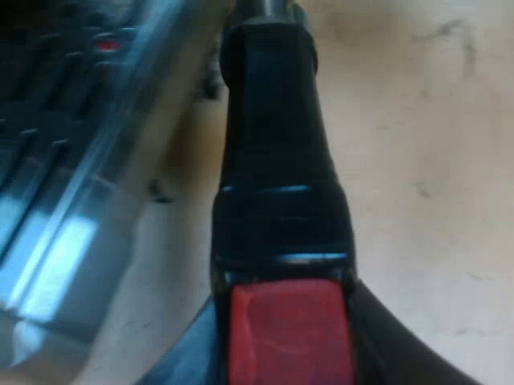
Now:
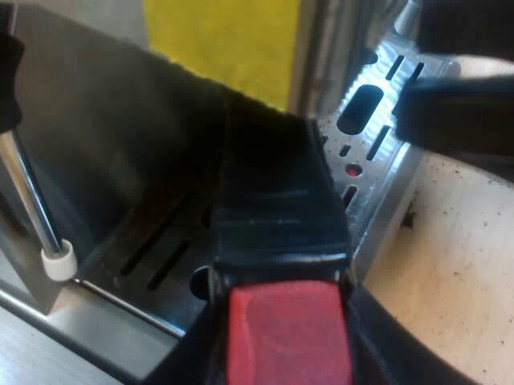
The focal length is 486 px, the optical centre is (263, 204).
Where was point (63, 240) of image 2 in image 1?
out of view
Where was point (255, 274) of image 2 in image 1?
moved
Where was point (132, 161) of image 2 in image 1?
out of view
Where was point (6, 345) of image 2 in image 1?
out of view
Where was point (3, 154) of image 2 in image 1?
out of view
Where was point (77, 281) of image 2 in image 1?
out of view
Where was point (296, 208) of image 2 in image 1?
moved
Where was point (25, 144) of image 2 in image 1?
out of view
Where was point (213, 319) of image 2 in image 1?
on the gripper
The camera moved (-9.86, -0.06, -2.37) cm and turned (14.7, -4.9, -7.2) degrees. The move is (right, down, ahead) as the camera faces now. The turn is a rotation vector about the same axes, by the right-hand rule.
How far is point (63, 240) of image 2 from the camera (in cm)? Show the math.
Match in image 1: out of view, so can't triangulate
Depth by eye ≈ 21.1 cm
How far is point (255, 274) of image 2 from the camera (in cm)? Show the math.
Match in image 1: it moved, so can't triangulate
Depth by eye ≈ 9.1 cm
